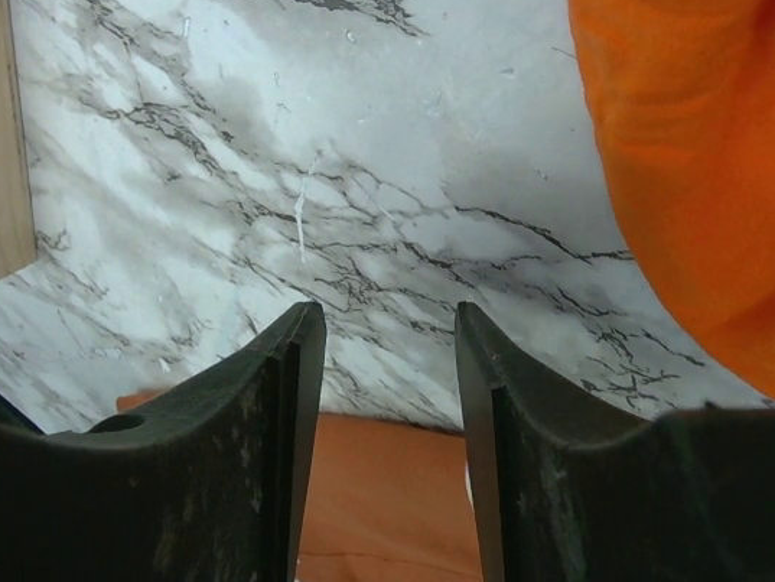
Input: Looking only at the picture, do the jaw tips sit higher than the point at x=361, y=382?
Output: Yes.
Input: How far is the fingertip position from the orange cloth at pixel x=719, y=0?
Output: 100 mm.
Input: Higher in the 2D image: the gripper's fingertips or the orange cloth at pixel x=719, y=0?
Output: The orange cloth at pixel x=719, y=0.
